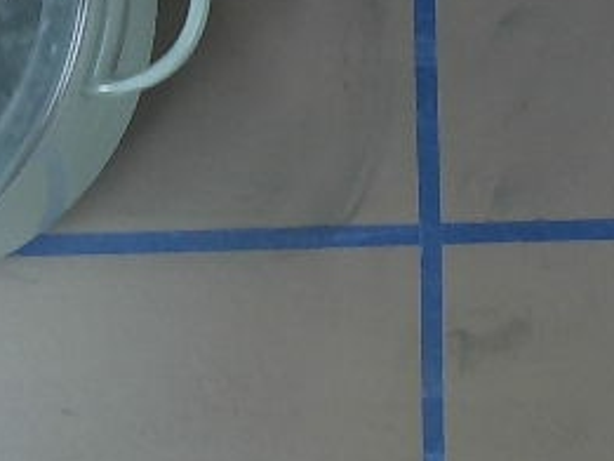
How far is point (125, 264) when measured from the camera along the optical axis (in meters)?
0.495

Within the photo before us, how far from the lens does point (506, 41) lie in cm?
48.3

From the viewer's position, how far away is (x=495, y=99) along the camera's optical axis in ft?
1.591

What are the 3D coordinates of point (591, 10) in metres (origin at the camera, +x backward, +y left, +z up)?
(-0.481, -0.127, 0.099)

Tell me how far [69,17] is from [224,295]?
17.2 cm

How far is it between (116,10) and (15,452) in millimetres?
227

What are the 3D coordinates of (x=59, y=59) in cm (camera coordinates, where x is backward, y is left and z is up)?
(-35.9, 8.0, 5.5)

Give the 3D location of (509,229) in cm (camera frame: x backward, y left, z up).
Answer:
(-49.0, -9.2, 0.1)

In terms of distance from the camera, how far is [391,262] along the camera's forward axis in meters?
0.492

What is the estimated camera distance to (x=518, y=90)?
19.07 inches

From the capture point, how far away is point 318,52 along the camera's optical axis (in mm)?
486

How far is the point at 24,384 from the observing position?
50.1 centimetres

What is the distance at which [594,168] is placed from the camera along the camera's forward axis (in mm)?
486

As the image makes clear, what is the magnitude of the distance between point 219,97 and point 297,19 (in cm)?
4.9

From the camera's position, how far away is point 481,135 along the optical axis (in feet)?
1.596

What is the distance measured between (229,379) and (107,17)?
0.191 m

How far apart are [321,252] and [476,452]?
11.7 centimetres

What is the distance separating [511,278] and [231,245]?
12.8 centimetres
